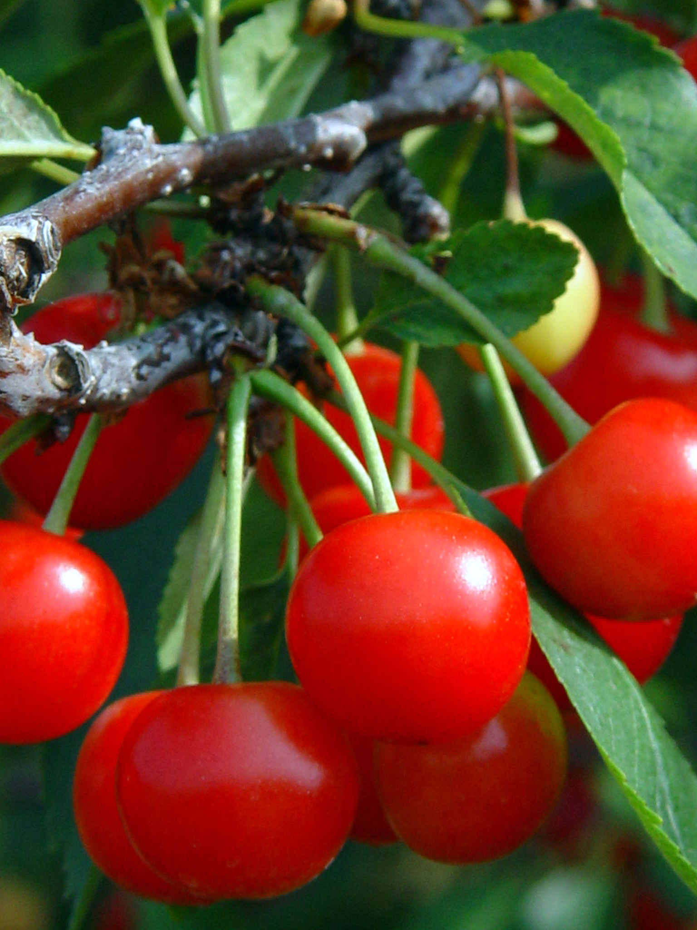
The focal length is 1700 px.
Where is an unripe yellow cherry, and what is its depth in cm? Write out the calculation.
Position in the image: (562, 316)
Endpoints: (517, 379), (589, 255)
Apparent size = √((589 - 517)² + (379 - 255)²) = 143 px
Physical size ≈ 1.6 cm
Depth = focal length × physical size / apparent size = 1700 × 1.6 / 143 = 19.0 cm
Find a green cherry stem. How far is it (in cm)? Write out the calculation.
Position in the image: (233, 534)
Endpoints: (227, 682), (241, 375)
Apparent size = √((241 - 227)² + (682 - 375)²) = 307 px
Physical size ≈ 2.7 cm
Depth = focal length × physical size / apparent size = 1700 × 2.7 / 307 = 15.0 cm
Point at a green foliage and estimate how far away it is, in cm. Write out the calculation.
Position in the image: (484, 279)
Endpoints: (367, 322), (575, 249)
Apparent size = √((575 - 367)² + (322 - 249)²) = 220 px
Physical size ≈ 2.1 cm
Depth = focal length × physical size / apparent size = 1700 × 2.1 / 220 = 16.2 cm
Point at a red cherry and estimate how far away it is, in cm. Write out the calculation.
Position in the image: (237, 788)
Endpoints: (118, 771), (354, 806)
Apparent size = √((354 - 118)² + (806 - 771)²) = 239 px
Physical size ≈ 1.9 cm
Depth = focal length × physical size / apparent size = 1700 × 1.9 / 239 = 13.5 cm
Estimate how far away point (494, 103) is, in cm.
20.5
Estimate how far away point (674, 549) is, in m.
0.144
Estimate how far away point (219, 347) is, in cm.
15.6
